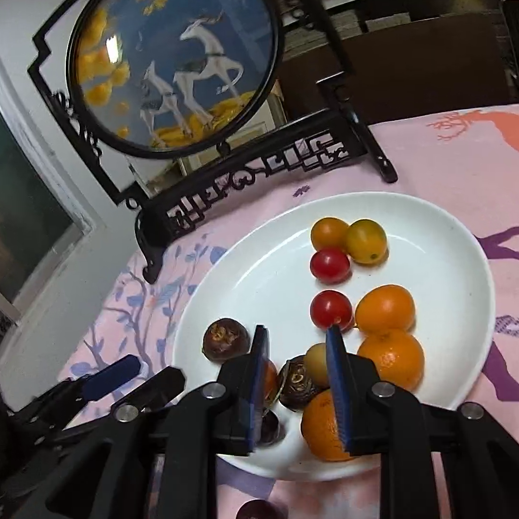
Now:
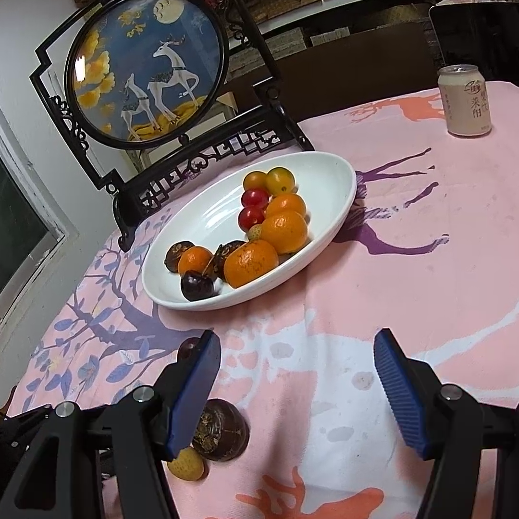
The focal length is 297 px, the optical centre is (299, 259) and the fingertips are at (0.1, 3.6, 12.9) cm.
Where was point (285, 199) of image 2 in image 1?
[387, 299]
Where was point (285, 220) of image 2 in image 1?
[397, 356]
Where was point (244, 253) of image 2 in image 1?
[334, 420]
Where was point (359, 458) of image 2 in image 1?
out of view
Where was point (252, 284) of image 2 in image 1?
[344, 465]
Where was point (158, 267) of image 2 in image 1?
[193, 350]
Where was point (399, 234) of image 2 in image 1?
out of view
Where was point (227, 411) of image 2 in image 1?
out of view
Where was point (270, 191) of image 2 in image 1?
[352, 253]
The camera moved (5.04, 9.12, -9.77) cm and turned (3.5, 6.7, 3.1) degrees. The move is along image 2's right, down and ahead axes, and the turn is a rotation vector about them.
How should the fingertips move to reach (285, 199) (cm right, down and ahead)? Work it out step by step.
In image 1: (387, 299)
Lens distortion: small
Without the rotation = (387, 299) rotated by (-3.5, -6.7, -3.1) degrees = (353, 312)
Shift in y = 312 - 199 = 113 px
Pixels from centre = 312 - 259 = 53 px
Depth = (focal length · move down - pixels from centre · move ahead) / shift = (297 · 9.12 - 53 · (-9.77)) / 113 = (2708.64 - (-517.81)) / 113 = 3226.45 / 113 = 28.6 cm
Right of the camera = (x - centre x) · depth / focal length = (285 - 299) · 28.6 / 297 = -1.3 cm
Down from the camera = (y - centre y) · depth / focal length = (199 - 259) · 28.6 / 297 = -5.8 cm
Offset = (right, down, depth) - fingertips = (-1.3, -5.8, 28.6) - (0.1, 3.6, 12.9) = (-1.4, -9.4, 15.7) cm
Between the fingers? no
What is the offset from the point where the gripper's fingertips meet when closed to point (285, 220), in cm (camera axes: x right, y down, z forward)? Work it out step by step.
In image 1: (397, 356)
Lens distortion: significant, but it mostly cancels in the depth
Without the rotation = (397, 356) rotated by (-3.5, -6.7, -3.1) degrees = (367, 369)
Shift in y = 369 - 220 = 149 px
Pixels from centre = 369 - 259 = 110 px
Depth = (focal length · move down - pixels from centre · move ahead) / shift = (297 · 9.12 - 110 · (-9.77)) / 149 = (2708.64 - (-1074.7)) / 149 = 3783.34 / 149 = 25.4 cm
Right of the camera = (x - centre x) · depth / focal length = (285 - 299) · 25.4 / 297 = -1.2 cm
Down from the camera = (y - centre y) · depth / focal length = (220 - 259) · 25.4 / 297 = -3.3 cm
Offset = (right, down, depth) - fingertips = (-1.2, -3.3, 25.4) - (0.1, 3.6, 12.9) = (-1.3, -6.9, 12.5) cm
Between the fingers? no
